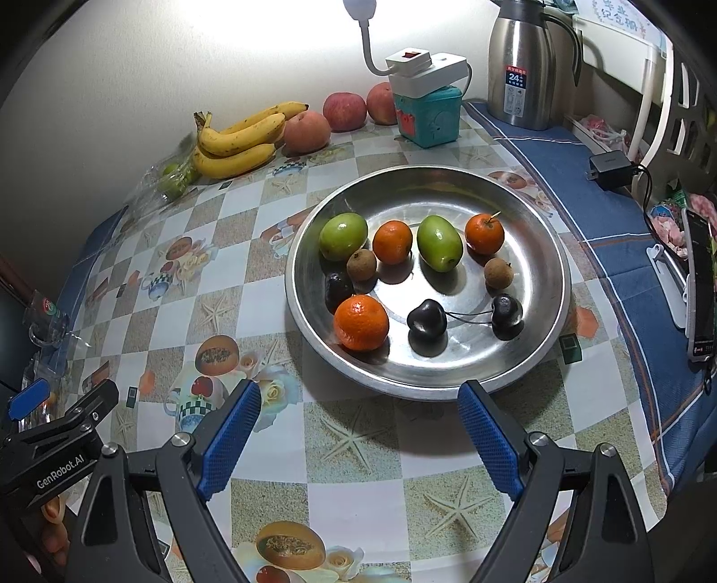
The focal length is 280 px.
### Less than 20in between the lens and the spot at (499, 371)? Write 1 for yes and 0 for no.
1

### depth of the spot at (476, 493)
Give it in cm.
approximately 14.0cm

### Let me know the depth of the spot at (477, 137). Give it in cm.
approximately 33.2cm

